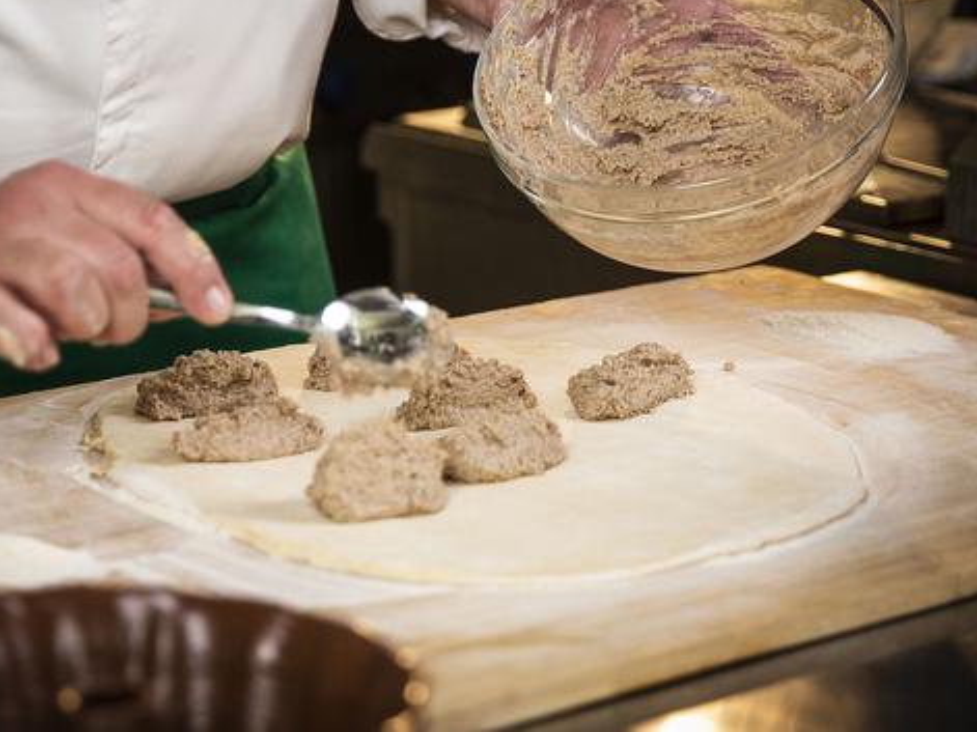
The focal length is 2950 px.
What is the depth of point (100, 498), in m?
1.175
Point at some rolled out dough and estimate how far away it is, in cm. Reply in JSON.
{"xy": [548, 517], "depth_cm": 114.1}
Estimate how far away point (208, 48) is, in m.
1.344
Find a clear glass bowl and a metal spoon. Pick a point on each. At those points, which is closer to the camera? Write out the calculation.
Clear glass bowl: pixel (608, 32), depth ≈ 139.2 cm
Metal spoon: pixel (345, 324), depth ≈ 117.1 cm
Comparison: 117.1 < 139.2
Closer to the camera: metal spoon
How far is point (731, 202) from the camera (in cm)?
124.9
